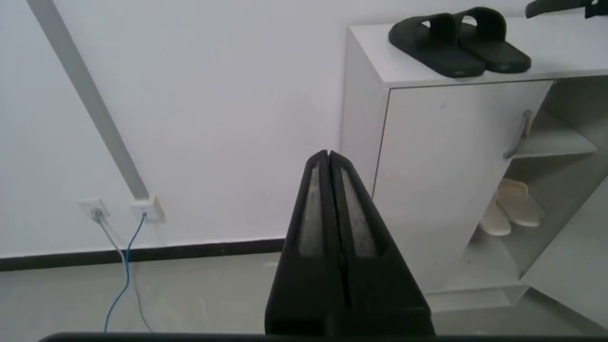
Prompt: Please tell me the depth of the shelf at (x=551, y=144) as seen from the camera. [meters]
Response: approximately 0.696 m

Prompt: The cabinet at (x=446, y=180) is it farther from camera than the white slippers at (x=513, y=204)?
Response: nope

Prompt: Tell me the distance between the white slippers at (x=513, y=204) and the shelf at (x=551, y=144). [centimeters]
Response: approximately 20.9 cm

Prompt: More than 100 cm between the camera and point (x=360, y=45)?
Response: nope

